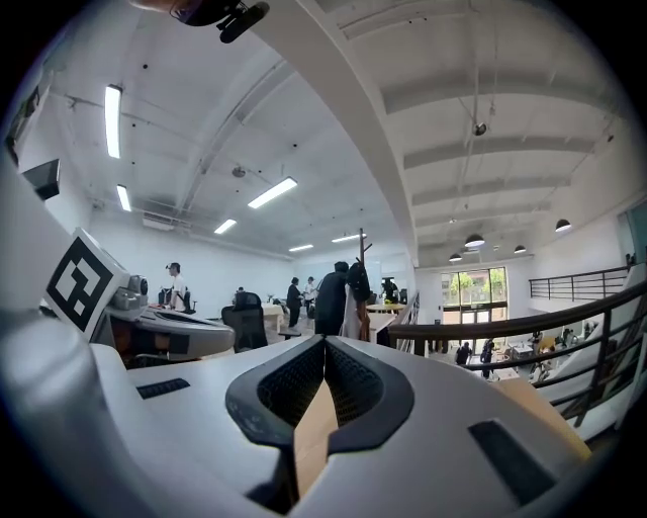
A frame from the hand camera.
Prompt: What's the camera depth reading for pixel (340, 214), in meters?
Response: about 4.68 metres

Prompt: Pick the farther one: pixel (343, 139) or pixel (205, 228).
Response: pixel (205, 228)

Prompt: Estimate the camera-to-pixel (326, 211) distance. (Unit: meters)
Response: about 4.49 metres

